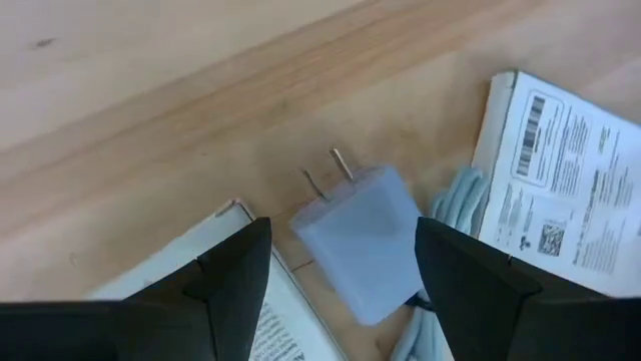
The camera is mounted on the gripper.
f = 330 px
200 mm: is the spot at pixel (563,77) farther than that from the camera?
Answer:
nope
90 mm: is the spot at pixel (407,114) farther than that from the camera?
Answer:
yep
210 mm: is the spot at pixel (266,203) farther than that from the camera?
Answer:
nope
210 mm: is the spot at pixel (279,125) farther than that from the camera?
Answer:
nope
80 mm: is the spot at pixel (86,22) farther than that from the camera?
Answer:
yep
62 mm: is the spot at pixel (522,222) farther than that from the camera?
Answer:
yep
